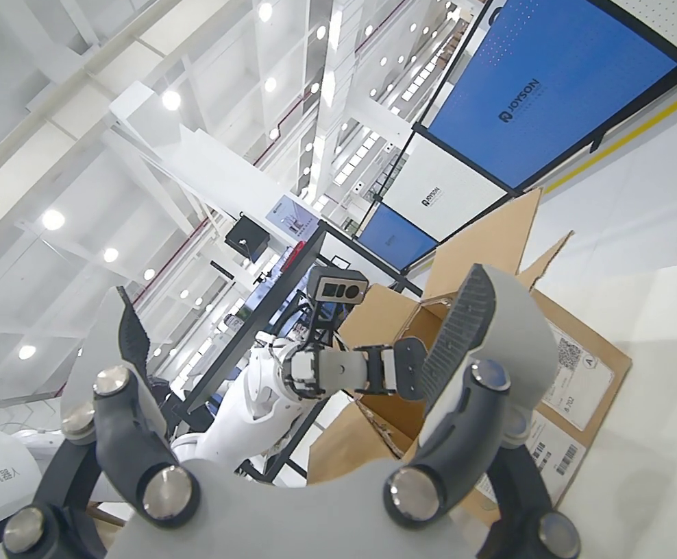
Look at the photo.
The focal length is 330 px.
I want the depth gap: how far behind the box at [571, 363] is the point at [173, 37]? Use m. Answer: Roughly 2.79 meters farther from the camera.
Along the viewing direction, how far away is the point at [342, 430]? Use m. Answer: It's 0.54 meters away.
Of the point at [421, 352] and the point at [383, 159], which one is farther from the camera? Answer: The point at [383, 159].
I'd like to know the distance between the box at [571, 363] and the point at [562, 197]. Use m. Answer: Somewhere around 2.36 meters.
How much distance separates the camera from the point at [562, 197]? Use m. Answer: It's roughly 2.28 meters from the lens.
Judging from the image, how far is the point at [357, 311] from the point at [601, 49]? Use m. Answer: My estimate is 2.13 meters.
